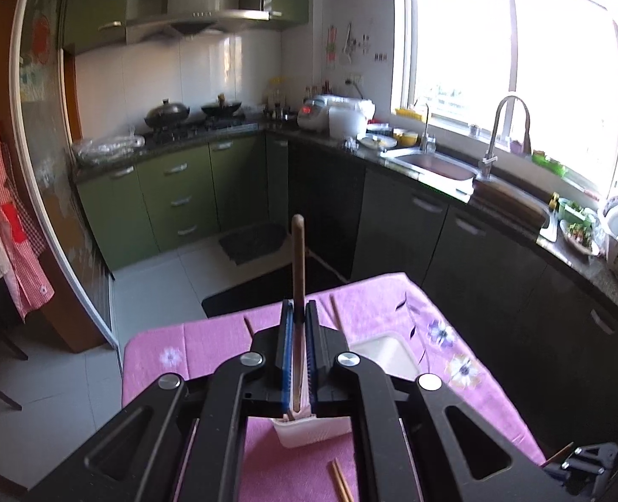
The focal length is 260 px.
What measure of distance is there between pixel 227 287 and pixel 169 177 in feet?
2.527

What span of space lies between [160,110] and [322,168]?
1.095 meters

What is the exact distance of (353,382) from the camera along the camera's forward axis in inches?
2.90

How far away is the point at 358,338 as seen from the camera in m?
0.431

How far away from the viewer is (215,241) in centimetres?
186.6

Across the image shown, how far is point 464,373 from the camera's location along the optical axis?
35.8 centimetres

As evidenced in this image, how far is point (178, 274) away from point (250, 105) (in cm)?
150.9

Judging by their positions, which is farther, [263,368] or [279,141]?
[279,141]

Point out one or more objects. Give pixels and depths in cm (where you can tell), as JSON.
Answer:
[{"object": "brown chopstick", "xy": [298, 260]}, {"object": "white utensil holder", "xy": [313, 431], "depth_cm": 21.9}]

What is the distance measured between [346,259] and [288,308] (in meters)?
1.317

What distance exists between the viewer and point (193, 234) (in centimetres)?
170.1

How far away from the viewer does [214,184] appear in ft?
5.273

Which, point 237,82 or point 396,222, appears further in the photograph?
point 237,82

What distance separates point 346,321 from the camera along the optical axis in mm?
461

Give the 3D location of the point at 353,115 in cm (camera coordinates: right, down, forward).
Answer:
(23.1, -68.0, 118.3)

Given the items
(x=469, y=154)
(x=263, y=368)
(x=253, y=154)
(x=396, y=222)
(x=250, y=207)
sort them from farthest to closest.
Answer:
(x=250, y=207)
(x=253, y=154)
(x=469, y=154)
(x=396, y=222)
(x=263, y=368)

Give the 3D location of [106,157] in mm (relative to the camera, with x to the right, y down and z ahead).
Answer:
(-1183, -543, 1118)

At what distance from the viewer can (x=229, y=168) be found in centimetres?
161.1
